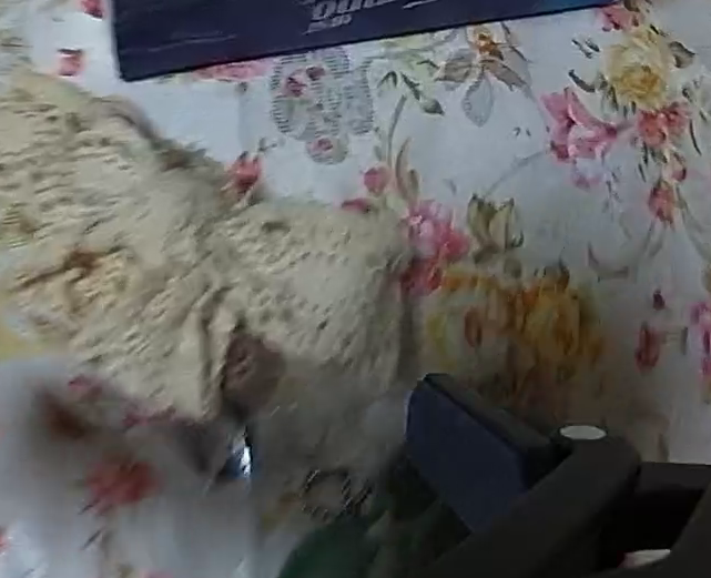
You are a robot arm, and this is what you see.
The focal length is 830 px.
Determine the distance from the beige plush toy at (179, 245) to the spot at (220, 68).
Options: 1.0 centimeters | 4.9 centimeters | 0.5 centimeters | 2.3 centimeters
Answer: 4.9 centimeters
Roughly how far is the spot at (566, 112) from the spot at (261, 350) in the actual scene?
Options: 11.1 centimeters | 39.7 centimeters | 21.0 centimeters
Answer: 11.1 centimeters
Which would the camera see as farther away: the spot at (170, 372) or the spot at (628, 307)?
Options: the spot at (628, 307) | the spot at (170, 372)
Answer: the spot at (628, 307)
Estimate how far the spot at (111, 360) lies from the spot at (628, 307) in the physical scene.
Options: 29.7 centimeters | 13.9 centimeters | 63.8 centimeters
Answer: 13.9 centimeters
